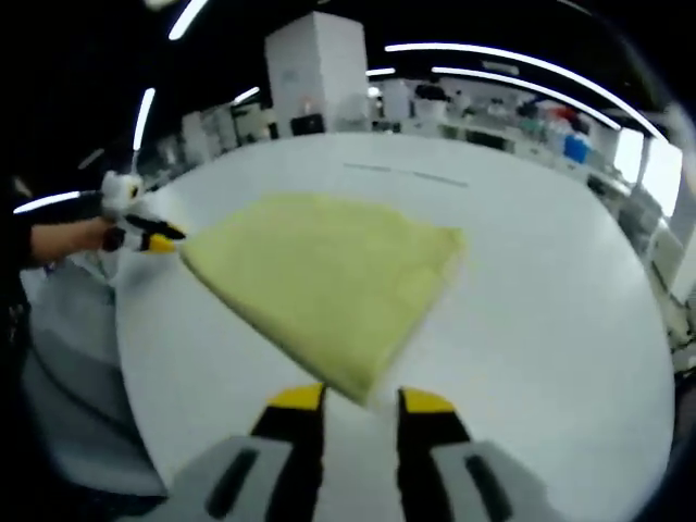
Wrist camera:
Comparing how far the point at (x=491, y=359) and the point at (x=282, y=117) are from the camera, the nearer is the point at (x=491, y=359).
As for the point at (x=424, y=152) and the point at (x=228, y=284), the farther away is the point at (x=424, y=152).
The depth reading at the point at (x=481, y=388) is 12.2 centimeters.
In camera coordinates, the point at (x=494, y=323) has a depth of 15.8 centimeters.
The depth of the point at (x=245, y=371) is 14.6 centimeters.
